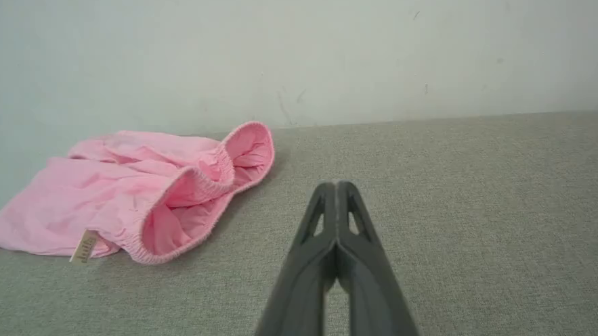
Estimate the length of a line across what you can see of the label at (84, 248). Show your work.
Physical span ≈ 2.8 cm
Endpoints: (76, 263), (94, 231)
Span in pixels = √((94 − 76)² + (263 − 231)²) = 37 px
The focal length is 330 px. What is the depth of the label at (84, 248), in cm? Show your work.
Depth = focal length × physical span ÷ span in pixels = 330 × 2.8 ÷ 37 = 25.0 cm
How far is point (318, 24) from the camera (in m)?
0.54
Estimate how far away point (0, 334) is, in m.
0.25
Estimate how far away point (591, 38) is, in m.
0.56
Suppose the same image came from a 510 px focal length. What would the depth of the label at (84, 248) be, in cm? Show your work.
Depth = focal length × physical span ÷ span in pixels = 510 × 2.8 ÷ 37 = 38.6 cm
